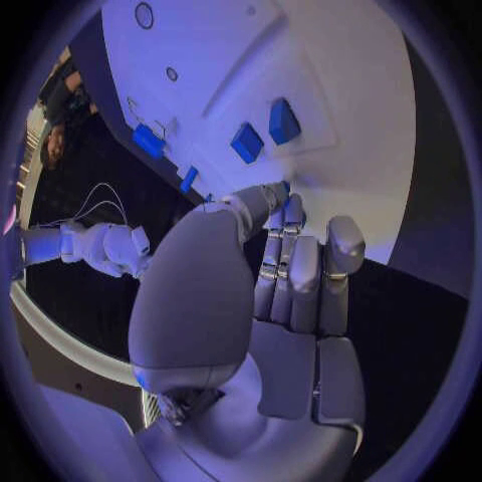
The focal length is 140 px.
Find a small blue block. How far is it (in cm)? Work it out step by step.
Location: (246, 141)
Edges: (237, 131), (257, 155)
Size in pixels = sqrt((257 - 237)^2 + (155 - 131)^2) = 31 px
True size: about 2.3 cm
Depth = focal length * true size / size in pixels = 140 * 2.3 / 31 = 10.4 cm
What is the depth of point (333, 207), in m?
0.13
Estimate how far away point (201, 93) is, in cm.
8.7
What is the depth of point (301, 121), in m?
0.07
